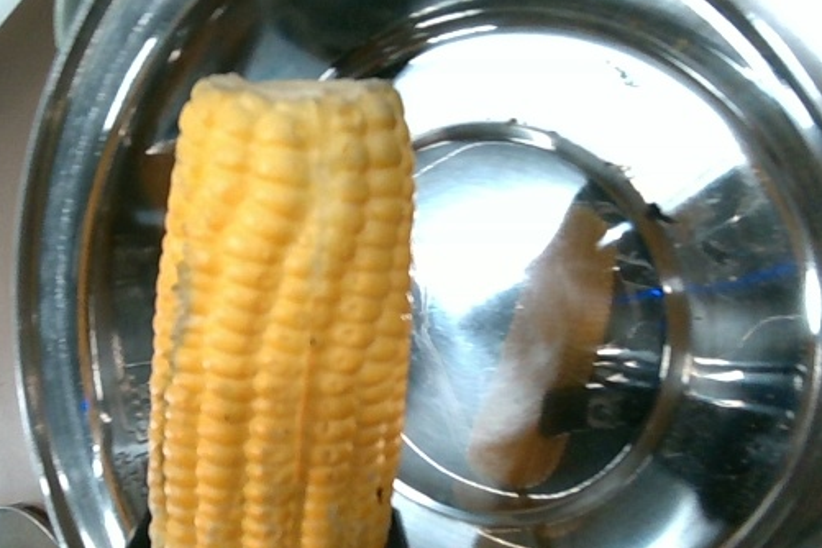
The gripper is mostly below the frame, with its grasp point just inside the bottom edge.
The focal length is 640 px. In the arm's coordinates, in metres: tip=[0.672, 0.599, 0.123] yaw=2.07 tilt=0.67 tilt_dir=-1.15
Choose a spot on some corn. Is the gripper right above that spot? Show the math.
Corn: pixel (279, 365)
Going straight down, the gripper lands at: (455, 450)
Offset right in the picture ≈ 0.034 m (measured parallel to the ground, though from here the point appears left of the landing spot)
Offset up in the picture ≈ 0.053 m
Picture right, in the arm's axes = (cos(yaw), sin(yaw)) = (cos(2.07), sin(2.07)) = (-0.479, 0.878)
Picture up, in the arm's axes = (-sin(yaw), cos(yaw)) = (-0.878, -0.479)
Move = offset right × picture right + offset up × picture up = 0.034 × (-0.479, 0.878) + 0.053 × (-0.878, -0.479) = (-0.063, 0.004) m
Target = tip + move = (0.672, 0.599) + (-0.063, 0.004) = (0.609, 0.603) m
Length of the move = √((-0.063)² + 0.004²) = 0.063 m
Lined up (within 0.02 m)? 0.063 ≥ 0.02, so no
